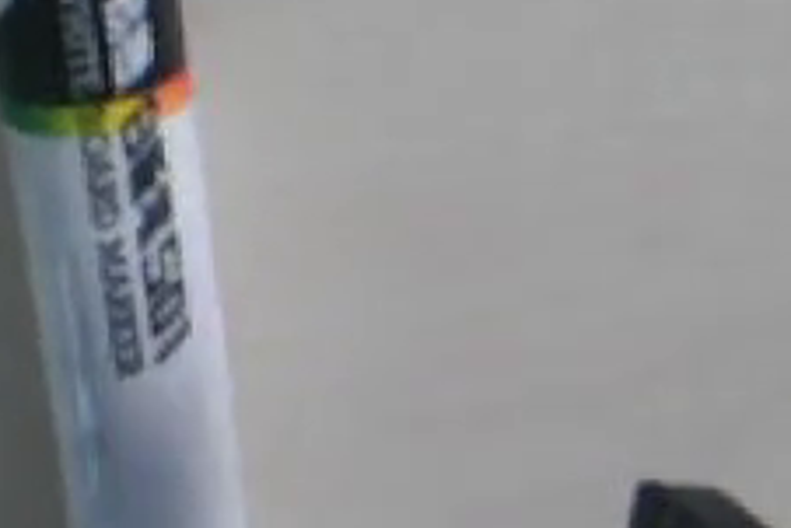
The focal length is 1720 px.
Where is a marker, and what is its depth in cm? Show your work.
Position in the image: (127, 372)
Endpoints: (6, 116), (189, 91)
Size in the image = sqrt((189 - 6)^2 + (116 - 91)^2) = 185 px
Physical size: about 1.4 cm
Distance from the camera = focal length * physical size / size in the image = 1720 * 1.4 / 185 = 13.0 cm
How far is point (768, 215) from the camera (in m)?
0.15
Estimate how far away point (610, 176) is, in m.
0.15
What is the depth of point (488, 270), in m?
0.15
